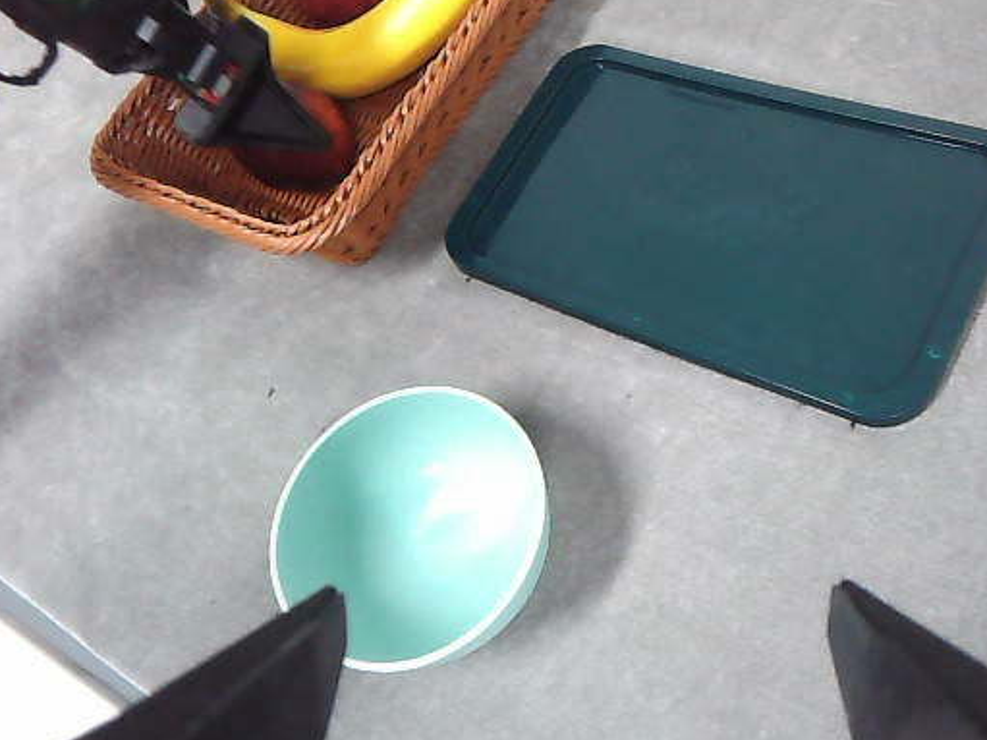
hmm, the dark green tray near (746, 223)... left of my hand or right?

right

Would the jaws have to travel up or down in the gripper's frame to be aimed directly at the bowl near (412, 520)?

down

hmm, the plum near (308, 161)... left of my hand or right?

left

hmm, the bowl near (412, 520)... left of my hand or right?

left

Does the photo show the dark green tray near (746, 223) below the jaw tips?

no

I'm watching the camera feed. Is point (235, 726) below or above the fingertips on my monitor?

below

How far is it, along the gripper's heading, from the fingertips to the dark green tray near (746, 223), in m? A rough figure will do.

approximately 0.34 meters

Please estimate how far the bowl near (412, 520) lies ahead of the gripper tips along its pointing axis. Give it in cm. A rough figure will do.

approximately 26 centimeters

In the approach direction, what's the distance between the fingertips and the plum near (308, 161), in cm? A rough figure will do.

approximately 41 centimeters

